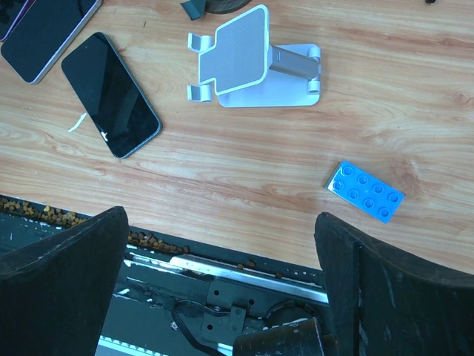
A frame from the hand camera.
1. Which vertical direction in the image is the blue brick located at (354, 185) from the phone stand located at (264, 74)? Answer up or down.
down
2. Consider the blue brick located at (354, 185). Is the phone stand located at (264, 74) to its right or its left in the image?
left
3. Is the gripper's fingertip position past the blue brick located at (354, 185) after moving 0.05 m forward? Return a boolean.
false
